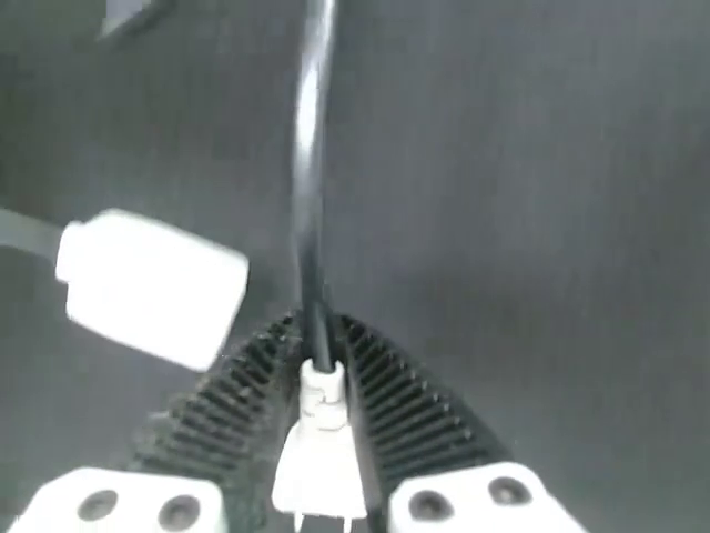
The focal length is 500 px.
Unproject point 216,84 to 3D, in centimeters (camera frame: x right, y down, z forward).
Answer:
(-3.7, -4.9, 14.2)

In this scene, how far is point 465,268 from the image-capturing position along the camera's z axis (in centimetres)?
16.8

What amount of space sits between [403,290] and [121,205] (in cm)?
9.4

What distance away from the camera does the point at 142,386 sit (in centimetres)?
18.9

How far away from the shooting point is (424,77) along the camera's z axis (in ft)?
0.463

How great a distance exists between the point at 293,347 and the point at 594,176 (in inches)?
4.13

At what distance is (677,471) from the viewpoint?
0.209m

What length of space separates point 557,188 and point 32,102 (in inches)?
6.13

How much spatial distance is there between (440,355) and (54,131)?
0.472 ft

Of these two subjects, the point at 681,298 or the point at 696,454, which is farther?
the point at 696,454

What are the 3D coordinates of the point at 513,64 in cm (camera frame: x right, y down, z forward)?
(4.5, -5.4, 14.0)

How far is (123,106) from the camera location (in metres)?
0.144

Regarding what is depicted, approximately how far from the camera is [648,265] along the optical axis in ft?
0.549

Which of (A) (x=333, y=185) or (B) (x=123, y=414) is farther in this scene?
(B) (x=123, y=414)

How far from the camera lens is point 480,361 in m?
0.184

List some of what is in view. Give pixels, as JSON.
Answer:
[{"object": "smooth white two-prong plug", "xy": [315, 462]}, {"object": "glossy black cord", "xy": [311, 168]}, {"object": "rounded socket block", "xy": [151, 288]}]

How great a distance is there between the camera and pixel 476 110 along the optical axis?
0.145 metres

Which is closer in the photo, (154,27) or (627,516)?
(154,27)
